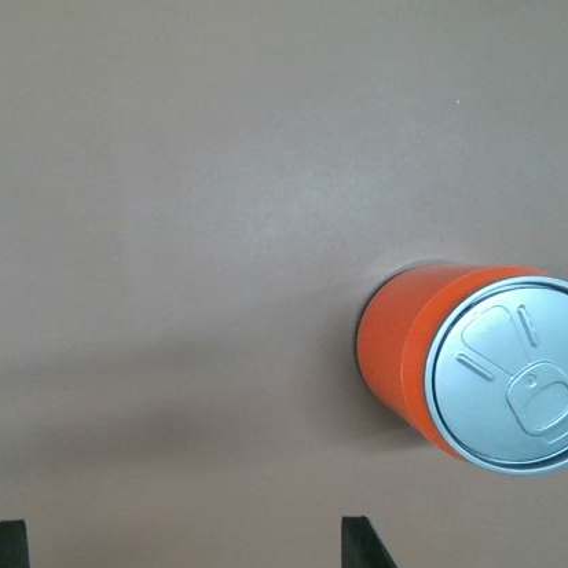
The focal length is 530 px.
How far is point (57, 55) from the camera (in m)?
0.593
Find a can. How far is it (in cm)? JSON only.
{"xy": [502, 361], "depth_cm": 42.8}
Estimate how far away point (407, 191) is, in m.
0.607
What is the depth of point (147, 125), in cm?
60.1
